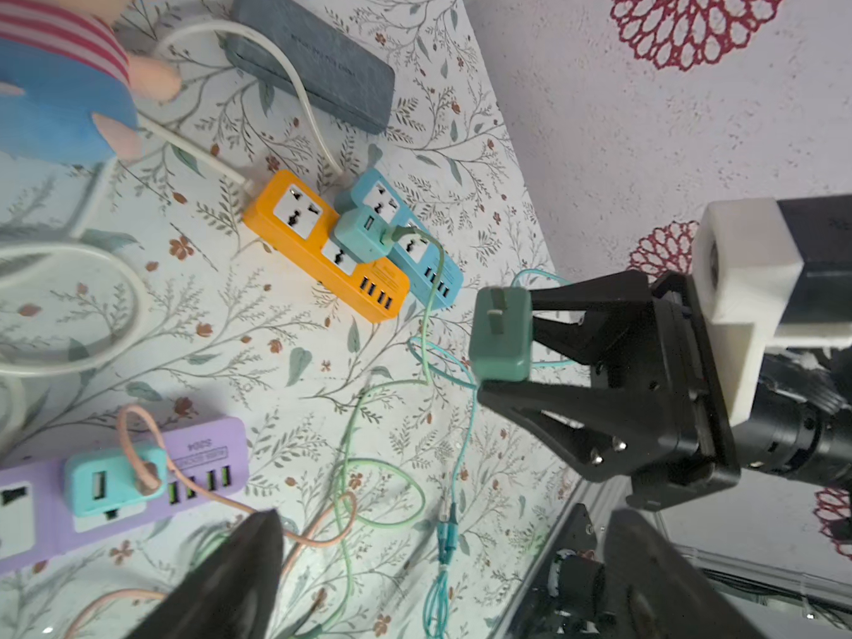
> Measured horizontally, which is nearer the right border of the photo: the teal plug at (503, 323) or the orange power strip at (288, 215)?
The teal plug
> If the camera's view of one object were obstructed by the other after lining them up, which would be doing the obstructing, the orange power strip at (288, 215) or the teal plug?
The teal plug
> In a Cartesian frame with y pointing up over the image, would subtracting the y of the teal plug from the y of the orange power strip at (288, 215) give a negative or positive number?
Positive
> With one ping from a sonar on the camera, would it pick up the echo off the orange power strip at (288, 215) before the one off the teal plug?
No
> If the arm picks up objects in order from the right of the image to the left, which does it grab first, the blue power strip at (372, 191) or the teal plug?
The teal plug
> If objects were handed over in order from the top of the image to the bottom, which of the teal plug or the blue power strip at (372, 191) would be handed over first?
The blue power strip
